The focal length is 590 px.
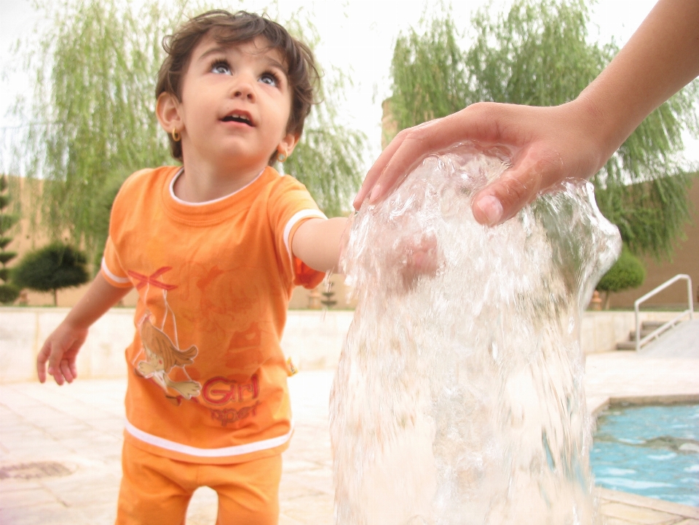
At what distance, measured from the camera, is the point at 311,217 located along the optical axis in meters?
1.24

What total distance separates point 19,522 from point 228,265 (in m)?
1.25

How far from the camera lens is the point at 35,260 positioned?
31.6 feet

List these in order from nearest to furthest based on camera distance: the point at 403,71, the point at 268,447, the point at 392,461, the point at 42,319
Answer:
the point at 392,461 < the point at 268,447 < the point at 42,319 < the point at 403,71

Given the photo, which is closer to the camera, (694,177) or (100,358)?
(100,358)

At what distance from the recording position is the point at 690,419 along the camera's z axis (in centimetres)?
450

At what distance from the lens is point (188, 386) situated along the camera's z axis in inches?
56.4

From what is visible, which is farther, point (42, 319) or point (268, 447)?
point (42, 319)

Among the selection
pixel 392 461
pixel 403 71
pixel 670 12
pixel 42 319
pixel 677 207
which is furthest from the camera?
pixel 677 207

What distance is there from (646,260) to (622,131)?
651 inches

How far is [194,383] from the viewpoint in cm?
143

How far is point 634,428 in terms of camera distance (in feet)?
14.1

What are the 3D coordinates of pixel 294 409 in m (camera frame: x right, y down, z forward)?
(-0.40, 1.08, 4.37)

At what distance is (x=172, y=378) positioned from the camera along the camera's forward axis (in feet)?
4.72

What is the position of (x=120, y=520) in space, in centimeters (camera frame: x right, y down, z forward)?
(-53, 59, 136)

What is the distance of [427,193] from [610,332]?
419 inches

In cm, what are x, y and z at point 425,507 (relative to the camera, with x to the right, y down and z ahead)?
(13, 42, 102)

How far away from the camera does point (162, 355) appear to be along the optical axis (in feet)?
4.78

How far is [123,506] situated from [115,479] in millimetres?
1235

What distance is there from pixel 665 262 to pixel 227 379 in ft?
52.6

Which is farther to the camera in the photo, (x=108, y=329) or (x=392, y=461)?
(x=108, y=329)

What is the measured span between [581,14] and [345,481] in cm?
1108

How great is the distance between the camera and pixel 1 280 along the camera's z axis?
34.4 feet
